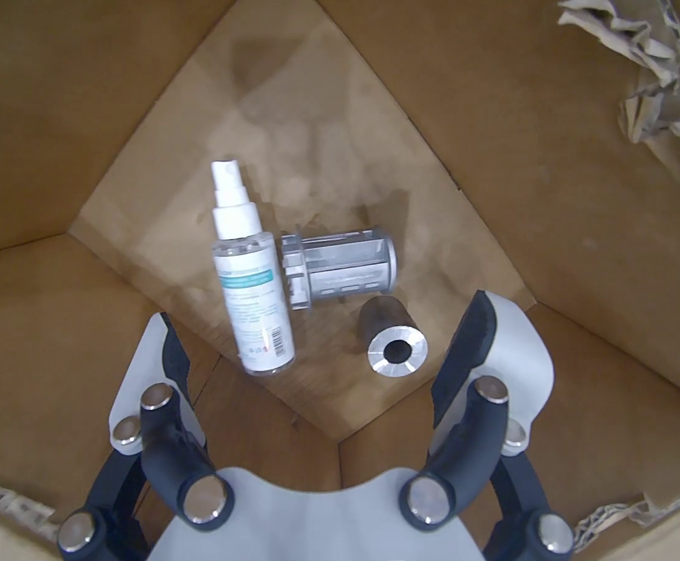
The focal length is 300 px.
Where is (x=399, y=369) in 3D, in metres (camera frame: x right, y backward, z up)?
(0.036, -0.192, -0.060)

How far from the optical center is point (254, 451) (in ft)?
0.660

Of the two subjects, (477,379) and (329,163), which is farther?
(329,163)

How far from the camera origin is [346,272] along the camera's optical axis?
18.1 cm

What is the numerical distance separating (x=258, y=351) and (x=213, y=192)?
110mm

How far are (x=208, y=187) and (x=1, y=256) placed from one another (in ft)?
0.393

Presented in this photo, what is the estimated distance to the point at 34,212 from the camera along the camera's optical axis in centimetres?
15.6

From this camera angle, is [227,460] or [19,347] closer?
[19,347]

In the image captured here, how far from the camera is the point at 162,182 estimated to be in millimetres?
194

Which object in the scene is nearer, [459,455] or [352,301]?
[459,455]

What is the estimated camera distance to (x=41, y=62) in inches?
3.83

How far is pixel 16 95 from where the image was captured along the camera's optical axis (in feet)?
0.321

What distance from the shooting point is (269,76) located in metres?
0.179

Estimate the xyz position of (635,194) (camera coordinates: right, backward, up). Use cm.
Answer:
(8.6, -8.6, 2.5)

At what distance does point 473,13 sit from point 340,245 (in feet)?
0.395

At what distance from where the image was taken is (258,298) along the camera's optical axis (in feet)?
0.602

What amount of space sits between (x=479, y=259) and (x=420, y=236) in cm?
5.0

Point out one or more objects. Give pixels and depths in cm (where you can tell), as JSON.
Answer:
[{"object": "short metal sleeve", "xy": [391, 339], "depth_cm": 18.4}, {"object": "clear spray bottle", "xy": [253, 289]}, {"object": "grey ribbed plastic cylinder", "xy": [346, 269], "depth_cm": 18.1}]
